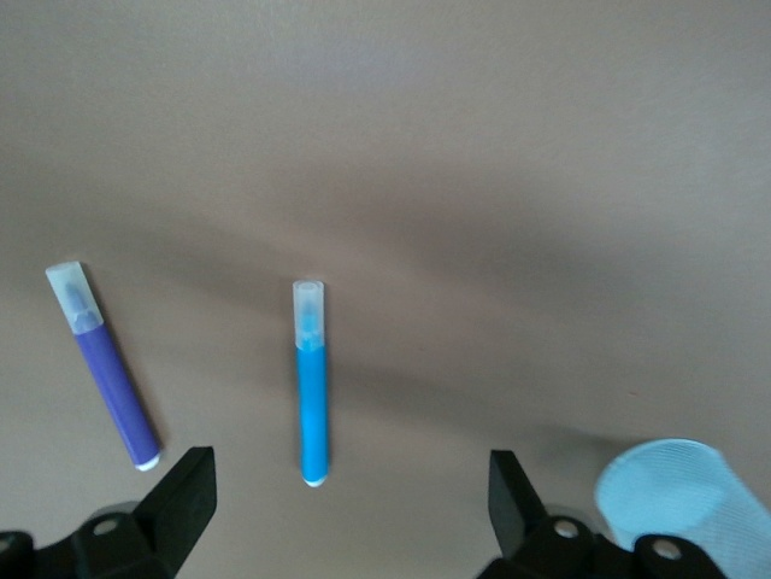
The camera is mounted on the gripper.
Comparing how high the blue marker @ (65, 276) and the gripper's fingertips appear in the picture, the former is higher.
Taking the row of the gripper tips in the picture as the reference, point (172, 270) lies above it.
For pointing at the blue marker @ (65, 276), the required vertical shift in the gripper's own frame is up.
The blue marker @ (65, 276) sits 0.18 m from the gripper's fingertips.
